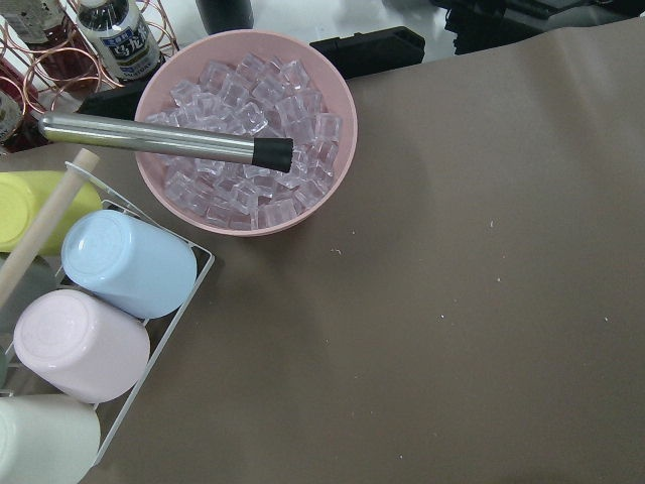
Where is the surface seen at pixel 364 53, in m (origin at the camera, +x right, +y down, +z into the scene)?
(0.045, -0.206, 0.506)

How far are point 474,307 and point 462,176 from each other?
0.458ft

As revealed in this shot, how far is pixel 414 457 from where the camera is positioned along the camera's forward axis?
441mm

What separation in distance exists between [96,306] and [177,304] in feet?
0.230

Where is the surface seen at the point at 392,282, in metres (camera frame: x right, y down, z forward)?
(0.071, 0.039, 0.479)

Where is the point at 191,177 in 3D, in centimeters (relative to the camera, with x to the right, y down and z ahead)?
(-12.2, -6.2, 43.8)

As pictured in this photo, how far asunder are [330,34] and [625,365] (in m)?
0.546

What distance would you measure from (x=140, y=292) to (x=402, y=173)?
0.966ft

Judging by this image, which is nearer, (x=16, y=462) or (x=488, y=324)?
(x=16, y=462)

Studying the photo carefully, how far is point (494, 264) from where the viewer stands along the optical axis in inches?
19.04

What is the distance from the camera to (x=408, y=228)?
1.615 ft

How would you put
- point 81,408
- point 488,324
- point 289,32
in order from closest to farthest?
point 81,408
point 488,324
point 289,32

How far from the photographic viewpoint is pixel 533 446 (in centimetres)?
44.4

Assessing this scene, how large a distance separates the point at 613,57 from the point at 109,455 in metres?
0.686

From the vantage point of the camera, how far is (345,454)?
1.447ft

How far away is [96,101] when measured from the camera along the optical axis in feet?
1.578

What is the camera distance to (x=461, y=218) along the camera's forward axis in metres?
0.495

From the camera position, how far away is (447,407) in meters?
0.451

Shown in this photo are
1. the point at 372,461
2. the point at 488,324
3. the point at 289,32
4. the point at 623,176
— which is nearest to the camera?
the point at 372,461

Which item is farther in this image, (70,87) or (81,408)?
(70,87)

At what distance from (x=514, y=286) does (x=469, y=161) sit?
0.464ft

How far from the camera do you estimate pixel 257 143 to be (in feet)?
1.344

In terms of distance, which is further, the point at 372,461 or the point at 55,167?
the point at 55,167
